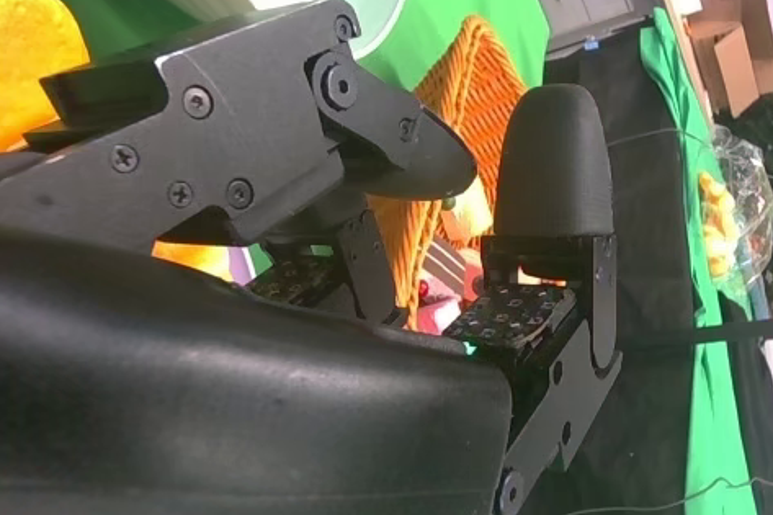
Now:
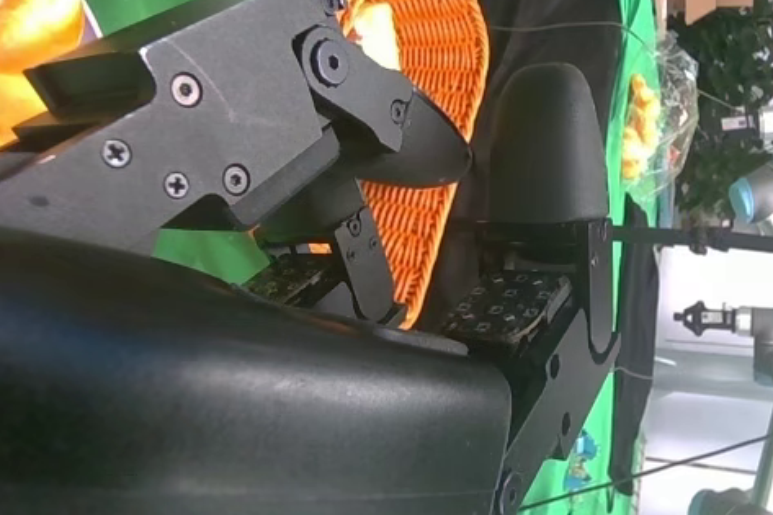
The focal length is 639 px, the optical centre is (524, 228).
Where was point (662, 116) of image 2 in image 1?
[738, 207]
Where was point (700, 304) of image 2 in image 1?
out of view
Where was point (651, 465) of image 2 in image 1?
out of view
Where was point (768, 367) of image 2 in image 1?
out of view
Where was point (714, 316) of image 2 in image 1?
out of view
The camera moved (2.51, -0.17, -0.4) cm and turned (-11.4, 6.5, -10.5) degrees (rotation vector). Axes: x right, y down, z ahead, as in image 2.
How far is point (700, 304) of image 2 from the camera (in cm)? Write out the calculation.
In image 1: out of view, so can't triangulate
Depth by eye: about 154.7 cm
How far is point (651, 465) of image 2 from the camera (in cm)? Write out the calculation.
In image 1: out of view, so can't triangulate
Depth by eye: about 182.0 cm
